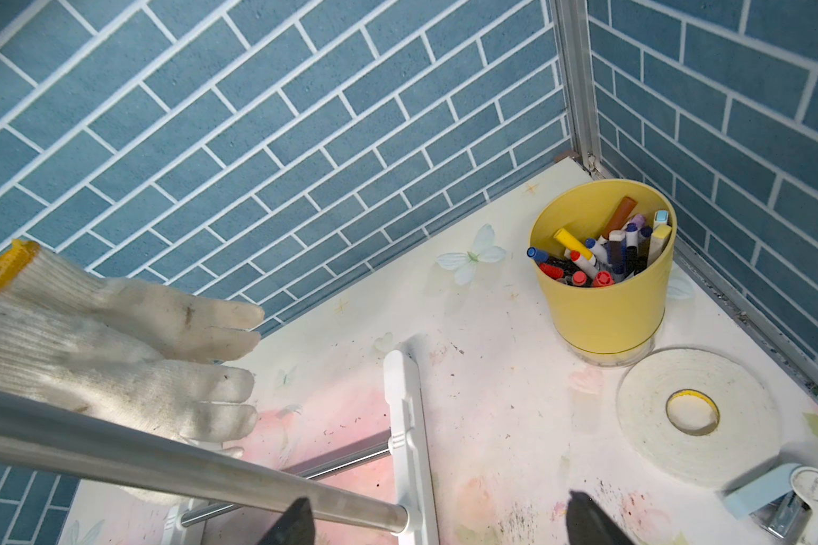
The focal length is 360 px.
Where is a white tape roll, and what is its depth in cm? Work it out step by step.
Pixel: (707, 456)
Opposite edges: (652, 463), (745, 370)
Size in the image = √((745 - 652)² + (463 - 370)²) = 132 px
Real size ≈ 12.1 cm
Distance from the camera = focal length × real size / size in the image = 360 × 12.1 / 132 = 33.0 cm
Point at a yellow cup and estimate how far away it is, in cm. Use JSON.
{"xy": [607, 321], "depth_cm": 32.1}
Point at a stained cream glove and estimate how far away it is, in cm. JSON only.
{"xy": [194, 328], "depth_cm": 23.8}
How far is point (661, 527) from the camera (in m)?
0.310
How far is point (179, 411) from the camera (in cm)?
20.0
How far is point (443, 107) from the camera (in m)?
0.526
